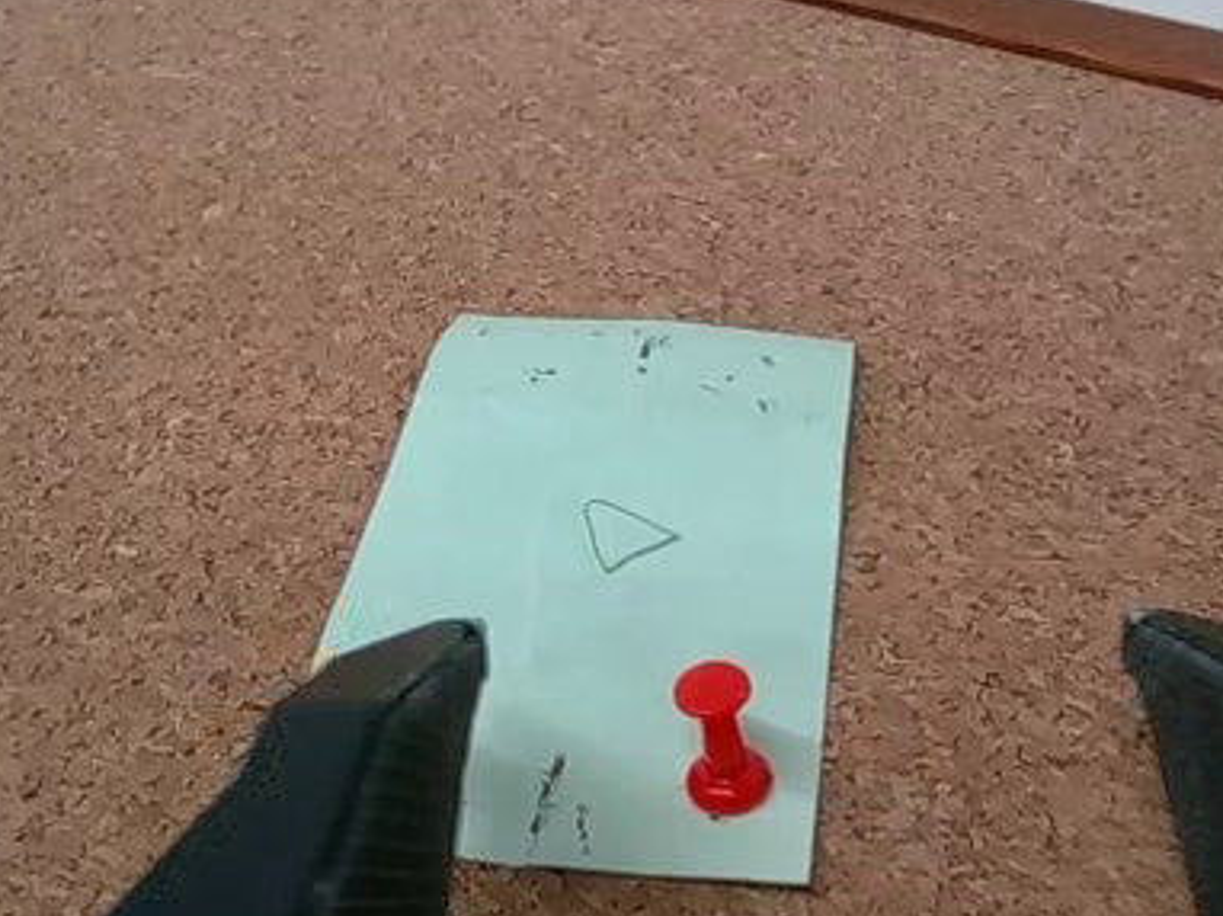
How broad is the pinned green note?
A: 5.1 cm
B: 8.3 cm
C: 1.9 cm
D: 3.1 cm
A
